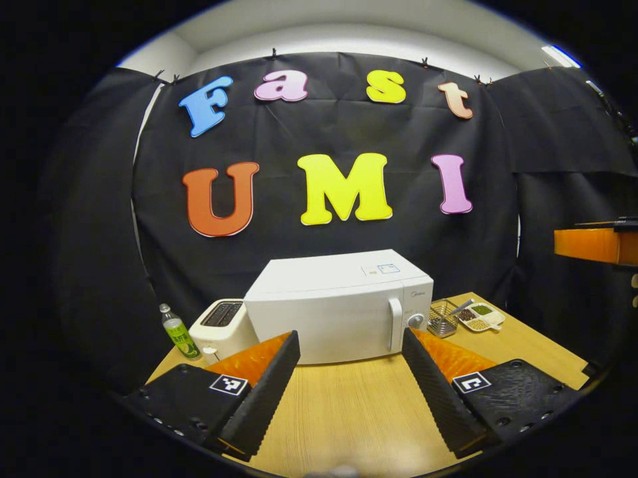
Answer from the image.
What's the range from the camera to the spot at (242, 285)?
That's 72.7 cm.
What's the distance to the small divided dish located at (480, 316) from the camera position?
Approximately 47.7 cm.
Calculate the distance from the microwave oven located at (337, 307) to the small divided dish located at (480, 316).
Somewhere around 48.7 cm.
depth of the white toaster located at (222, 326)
The depth is 40.2 cm.
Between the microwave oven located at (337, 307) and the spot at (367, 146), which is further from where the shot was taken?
The spot at (367, 146) sits farther back.
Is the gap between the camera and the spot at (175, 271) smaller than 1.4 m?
yep
